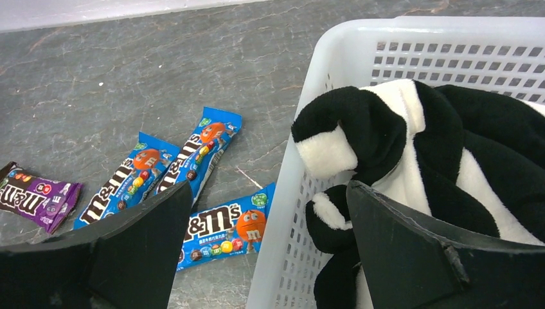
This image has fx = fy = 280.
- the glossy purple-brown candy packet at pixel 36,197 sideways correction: 27.4cm to the left.
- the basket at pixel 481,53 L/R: Right.
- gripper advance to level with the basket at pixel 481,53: 12.6cm.
